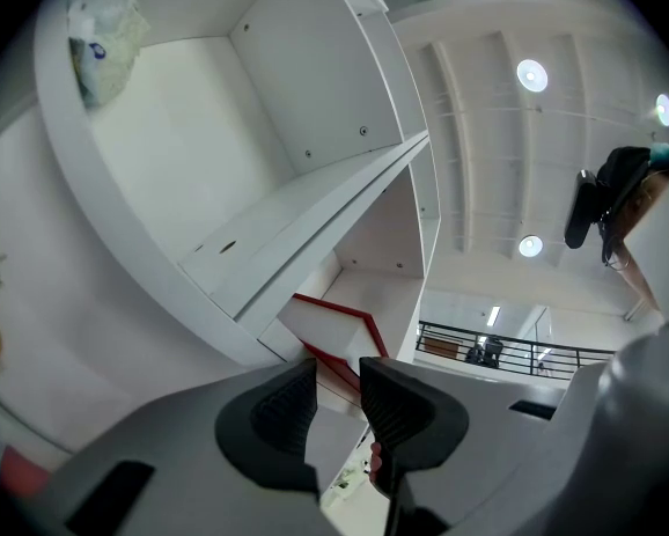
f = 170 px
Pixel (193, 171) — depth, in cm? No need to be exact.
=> The depth is 21 cm.
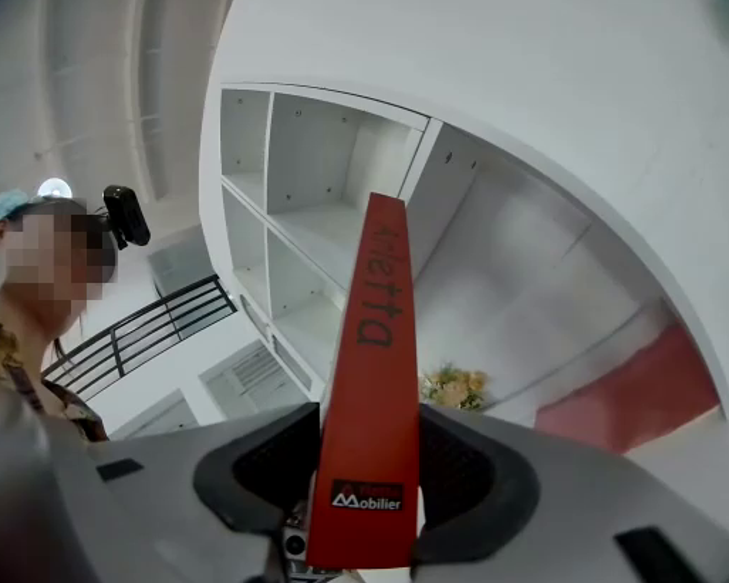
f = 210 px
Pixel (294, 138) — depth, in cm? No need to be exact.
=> The depth is 38 cm.
